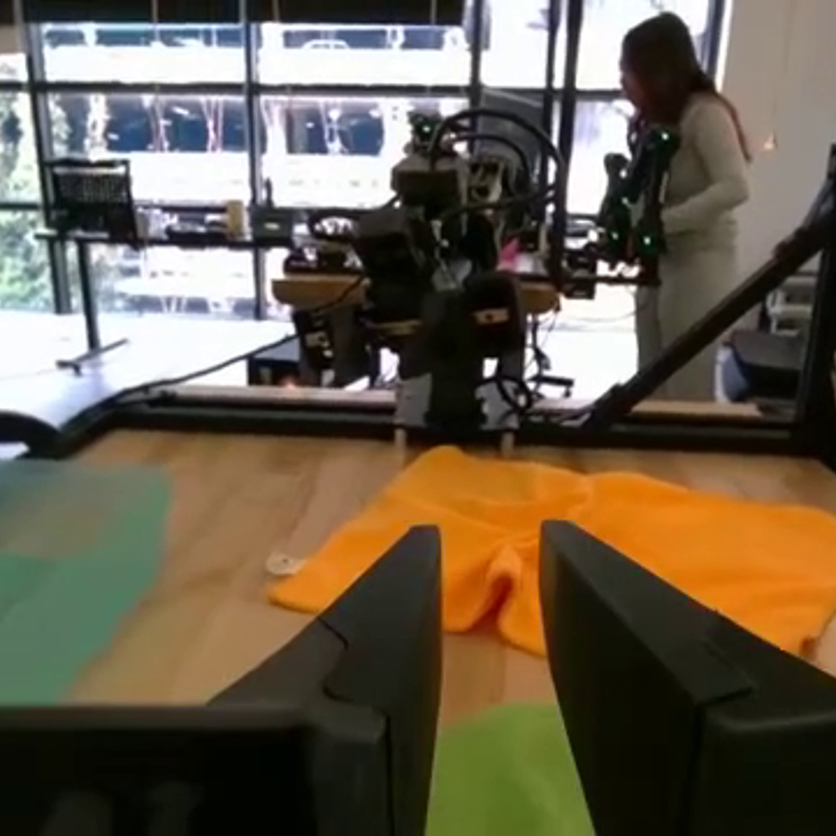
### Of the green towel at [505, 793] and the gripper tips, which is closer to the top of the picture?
the gripper tips

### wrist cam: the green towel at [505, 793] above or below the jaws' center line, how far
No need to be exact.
8 inches down

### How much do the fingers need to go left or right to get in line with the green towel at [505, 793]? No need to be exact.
1 inch to the right

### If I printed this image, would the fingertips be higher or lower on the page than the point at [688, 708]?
higher

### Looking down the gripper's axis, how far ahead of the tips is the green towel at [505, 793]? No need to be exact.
6 inches

